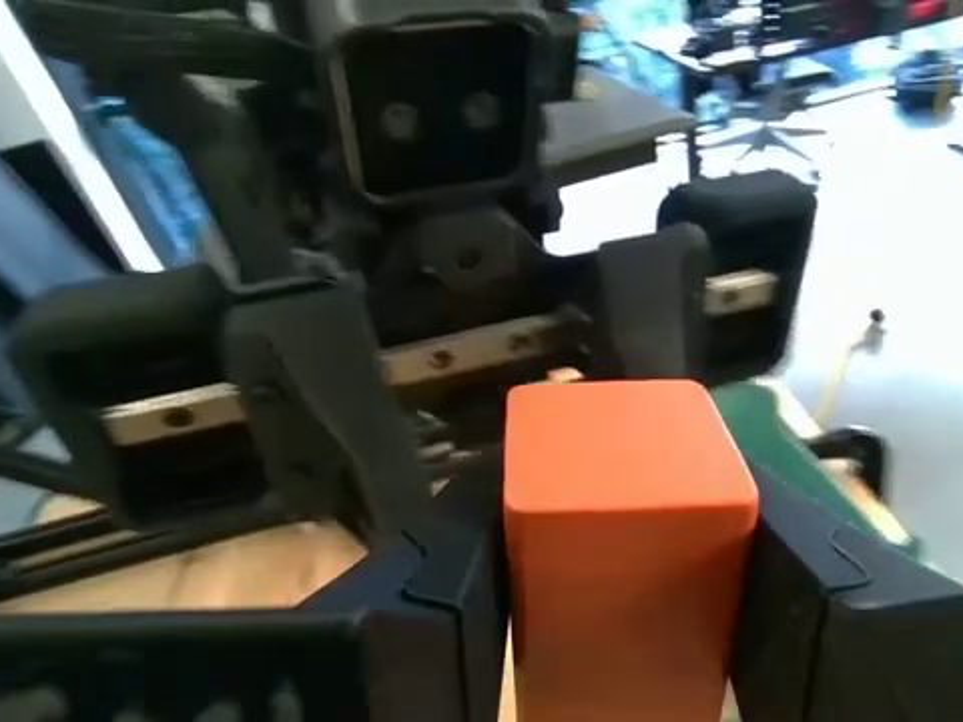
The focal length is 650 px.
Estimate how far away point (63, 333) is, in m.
0.13
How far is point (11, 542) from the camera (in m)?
0.61
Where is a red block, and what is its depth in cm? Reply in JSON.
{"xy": [630, 490], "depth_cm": 7.9}
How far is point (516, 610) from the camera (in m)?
0.08
